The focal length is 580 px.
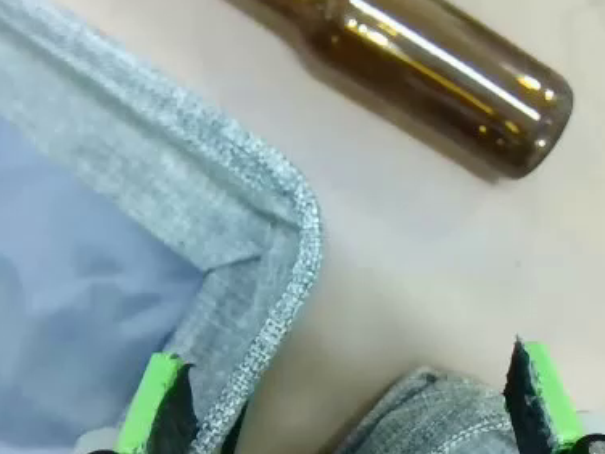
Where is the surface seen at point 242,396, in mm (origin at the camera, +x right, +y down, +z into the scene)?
(-17, 47, 156)

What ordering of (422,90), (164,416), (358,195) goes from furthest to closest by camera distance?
(358,195)
(422,90)
(164,416)

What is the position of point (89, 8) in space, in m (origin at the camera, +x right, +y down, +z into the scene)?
(-0.106, -0.107, 0.263)

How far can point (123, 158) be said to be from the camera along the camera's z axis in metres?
0.243

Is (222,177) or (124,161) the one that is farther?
(124,161)

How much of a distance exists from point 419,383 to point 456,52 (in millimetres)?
146

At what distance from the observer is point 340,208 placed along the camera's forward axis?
266mm

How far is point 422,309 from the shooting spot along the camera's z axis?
0.871ft

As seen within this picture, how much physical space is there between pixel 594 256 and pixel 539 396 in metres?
0.195

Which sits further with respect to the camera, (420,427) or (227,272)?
(227,272)

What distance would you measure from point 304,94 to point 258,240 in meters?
0.077

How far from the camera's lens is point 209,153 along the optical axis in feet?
0.587

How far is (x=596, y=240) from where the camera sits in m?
0.279

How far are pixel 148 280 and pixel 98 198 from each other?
0.139 ft

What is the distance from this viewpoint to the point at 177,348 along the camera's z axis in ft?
0.792

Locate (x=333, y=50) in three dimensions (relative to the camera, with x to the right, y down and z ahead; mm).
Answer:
(13, -74, 239)

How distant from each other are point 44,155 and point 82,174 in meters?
0.022

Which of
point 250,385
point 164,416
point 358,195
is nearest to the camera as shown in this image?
point 164,416

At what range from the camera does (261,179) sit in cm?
17.9

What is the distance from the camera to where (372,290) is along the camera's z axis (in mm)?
264

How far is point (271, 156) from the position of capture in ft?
0.559

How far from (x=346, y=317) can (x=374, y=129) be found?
88 mm

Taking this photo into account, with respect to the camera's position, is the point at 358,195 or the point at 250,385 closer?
the point at 250,385
